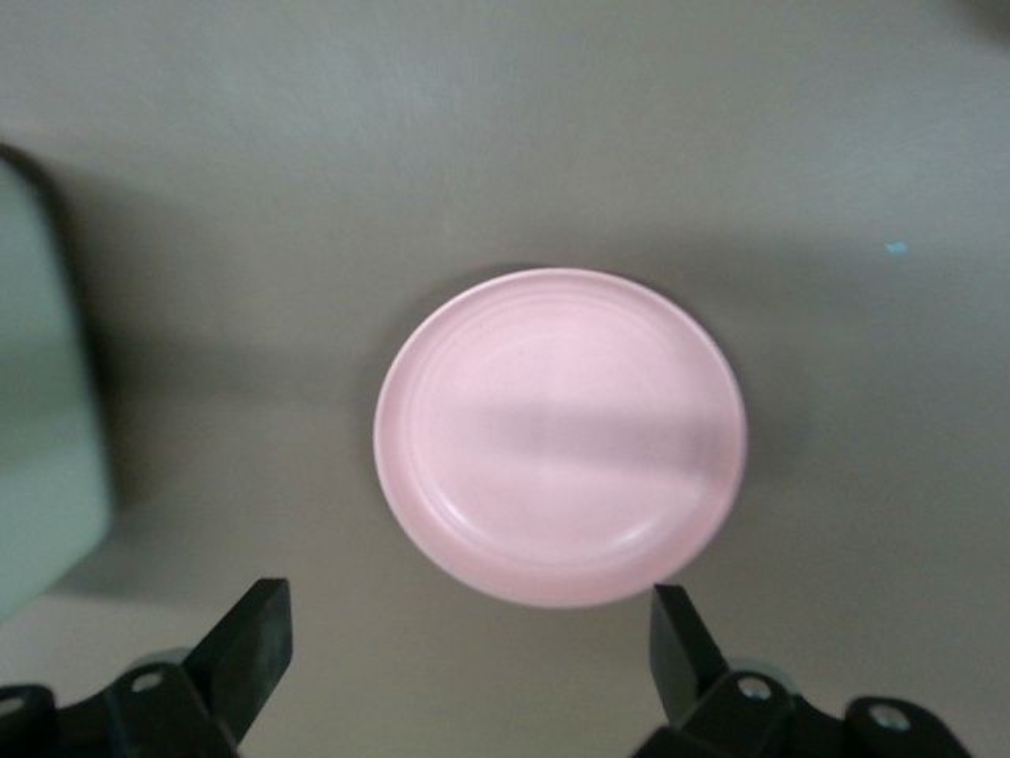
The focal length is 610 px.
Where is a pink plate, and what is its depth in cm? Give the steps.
Location: (562, 427)
Opposite edges: (374, 437), (745, 437)
Size in pixels = 745 − 374 = 371 px
Physical size ≈ 20.6 cm
Depth = focal length × physical size ÷ size in pixels = 610 × 20.6 ÷ 371 = 33.9 cm
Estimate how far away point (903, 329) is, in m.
0.321
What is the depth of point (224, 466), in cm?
37.2
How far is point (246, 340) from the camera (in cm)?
34.5
